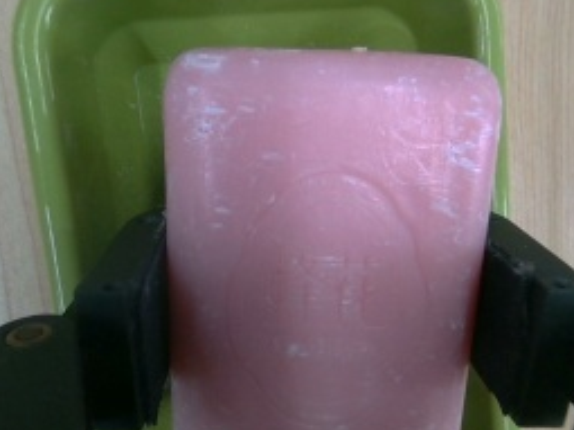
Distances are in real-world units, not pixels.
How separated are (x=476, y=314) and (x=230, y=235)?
0.135 feet

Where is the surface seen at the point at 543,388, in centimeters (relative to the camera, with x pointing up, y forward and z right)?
(-2.5, 6.9, 3.7)

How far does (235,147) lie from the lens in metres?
0.068

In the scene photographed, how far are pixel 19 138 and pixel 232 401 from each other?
0.086 m

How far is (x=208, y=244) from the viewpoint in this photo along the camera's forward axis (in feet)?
0.235

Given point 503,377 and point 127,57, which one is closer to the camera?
point 503,377

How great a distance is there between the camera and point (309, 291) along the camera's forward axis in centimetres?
7.2

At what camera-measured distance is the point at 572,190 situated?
0.480ft

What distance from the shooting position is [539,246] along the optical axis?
0.077 meters

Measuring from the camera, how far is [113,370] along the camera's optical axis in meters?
0.064

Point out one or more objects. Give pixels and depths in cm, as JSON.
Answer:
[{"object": "green soap dish", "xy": [50, 127], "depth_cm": 8.7}]

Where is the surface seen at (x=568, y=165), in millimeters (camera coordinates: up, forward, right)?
(15, 146, 84)

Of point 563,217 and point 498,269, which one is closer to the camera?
point 498,269

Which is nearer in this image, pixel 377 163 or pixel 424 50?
pixel 377 163

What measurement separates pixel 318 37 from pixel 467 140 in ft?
0.185

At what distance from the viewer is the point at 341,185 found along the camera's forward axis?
0.068m

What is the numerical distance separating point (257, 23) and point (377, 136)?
5.4 centimetres

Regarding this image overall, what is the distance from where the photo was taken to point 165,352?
0.252 ft
